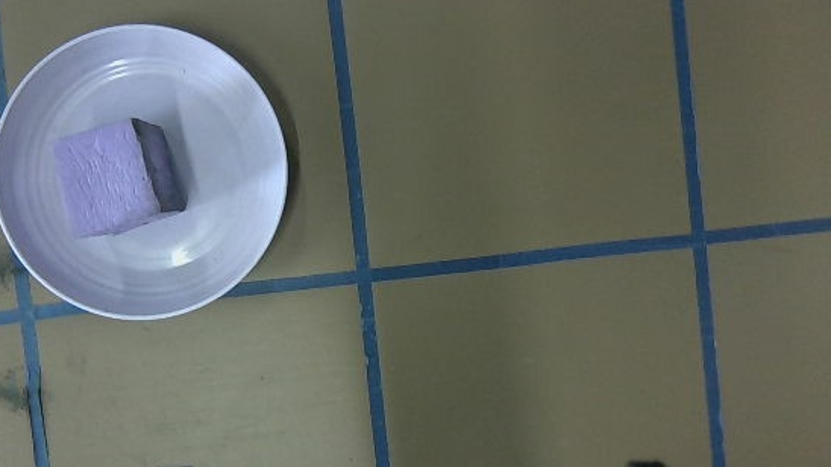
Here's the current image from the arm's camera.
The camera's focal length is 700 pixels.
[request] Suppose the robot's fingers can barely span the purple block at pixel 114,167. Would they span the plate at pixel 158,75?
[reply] No
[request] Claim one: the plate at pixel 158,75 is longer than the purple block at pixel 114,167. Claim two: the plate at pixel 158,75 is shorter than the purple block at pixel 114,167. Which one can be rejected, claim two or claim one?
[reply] Claim two
